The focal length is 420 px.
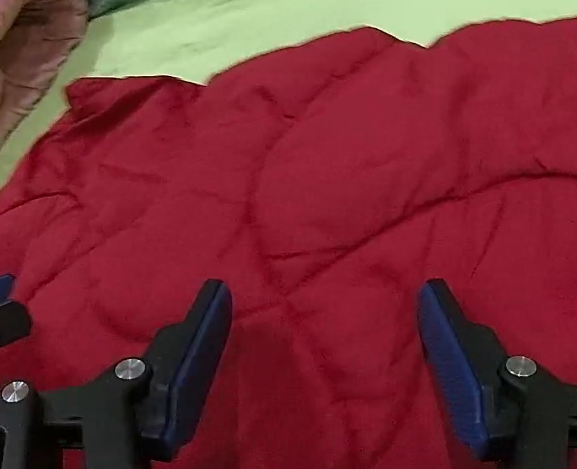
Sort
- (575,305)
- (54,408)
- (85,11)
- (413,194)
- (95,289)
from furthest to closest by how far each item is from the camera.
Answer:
(85,11), (95,289), (413,194), (575,305), (54,408)

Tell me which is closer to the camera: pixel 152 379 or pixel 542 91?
pixel 152 379

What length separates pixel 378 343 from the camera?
0.131 m

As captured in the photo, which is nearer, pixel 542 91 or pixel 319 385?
pixel 319 385

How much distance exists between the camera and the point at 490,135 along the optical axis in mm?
160

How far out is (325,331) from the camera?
0.456 feet

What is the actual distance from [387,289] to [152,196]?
127mm

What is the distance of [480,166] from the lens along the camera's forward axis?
0.154 m

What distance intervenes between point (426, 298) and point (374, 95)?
11.9 cm

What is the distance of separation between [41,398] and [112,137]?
0.739 ft

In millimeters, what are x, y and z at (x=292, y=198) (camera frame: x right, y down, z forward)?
(2, -15, 173)

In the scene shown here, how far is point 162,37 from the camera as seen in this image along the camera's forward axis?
1.780ft

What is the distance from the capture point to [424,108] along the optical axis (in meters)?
0.177

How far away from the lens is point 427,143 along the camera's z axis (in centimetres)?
16.5

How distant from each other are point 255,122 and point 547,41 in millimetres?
181

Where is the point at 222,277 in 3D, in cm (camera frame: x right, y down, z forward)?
(-2.7, 1.7, 16.4)

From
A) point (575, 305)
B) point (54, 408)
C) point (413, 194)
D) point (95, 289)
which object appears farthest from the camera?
point (95, 289)

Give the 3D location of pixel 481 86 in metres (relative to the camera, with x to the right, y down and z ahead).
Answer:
(0.097, -0.073, 0.182)

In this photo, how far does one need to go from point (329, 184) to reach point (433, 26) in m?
0.298

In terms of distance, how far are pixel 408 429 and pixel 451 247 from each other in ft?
0.216

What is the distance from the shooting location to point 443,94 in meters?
0.179

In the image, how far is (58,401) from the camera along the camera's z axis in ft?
0.246

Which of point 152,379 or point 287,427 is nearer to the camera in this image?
point 152,379
